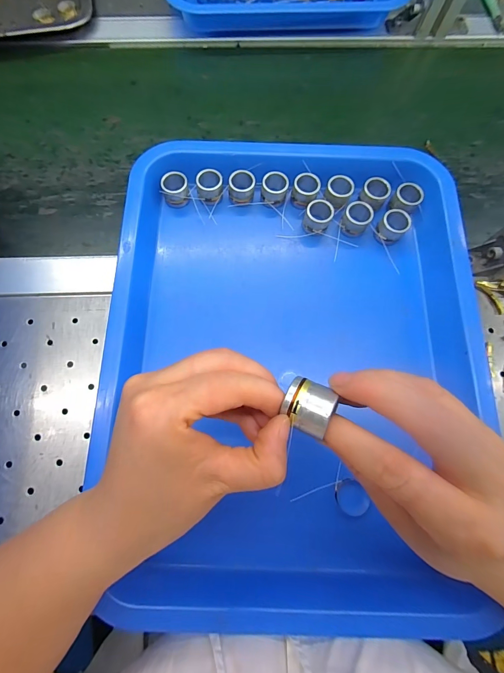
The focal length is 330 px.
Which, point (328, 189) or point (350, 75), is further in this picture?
point (350, 75)

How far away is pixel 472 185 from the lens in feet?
1.211

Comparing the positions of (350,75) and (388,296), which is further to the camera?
(350,75)

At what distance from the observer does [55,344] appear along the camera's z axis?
0.933ft

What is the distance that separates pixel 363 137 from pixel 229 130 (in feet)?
0.497

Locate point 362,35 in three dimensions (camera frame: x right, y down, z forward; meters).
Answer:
(0.140, -0.388, 0.422)

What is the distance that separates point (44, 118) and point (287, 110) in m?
0.277

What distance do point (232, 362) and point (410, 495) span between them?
9.2 cm

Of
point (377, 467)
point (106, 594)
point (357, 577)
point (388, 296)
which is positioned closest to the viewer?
point (377, 467)

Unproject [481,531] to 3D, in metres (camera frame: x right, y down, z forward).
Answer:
(0.086, 0.073, 0.135)

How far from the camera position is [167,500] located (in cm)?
14.3

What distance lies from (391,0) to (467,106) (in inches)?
6.23

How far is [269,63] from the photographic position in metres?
0.403

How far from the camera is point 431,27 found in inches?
16.13

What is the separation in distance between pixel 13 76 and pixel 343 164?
0.401 m

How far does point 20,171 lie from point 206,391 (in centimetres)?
35.4

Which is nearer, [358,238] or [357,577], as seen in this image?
[357,577]

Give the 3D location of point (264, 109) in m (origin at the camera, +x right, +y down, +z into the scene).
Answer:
(0.013, -0.262, 0.375)

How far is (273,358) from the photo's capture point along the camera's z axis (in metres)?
0.298

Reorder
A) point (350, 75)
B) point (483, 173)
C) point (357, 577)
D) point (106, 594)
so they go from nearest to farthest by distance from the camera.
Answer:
point (106, 594)
point (357, 577)
point (483, 173)
point (350, 75)

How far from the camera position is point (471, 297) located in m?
0.286

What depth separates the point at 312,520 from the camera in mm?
274

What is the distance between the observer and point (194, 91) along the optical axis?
1.241 feet
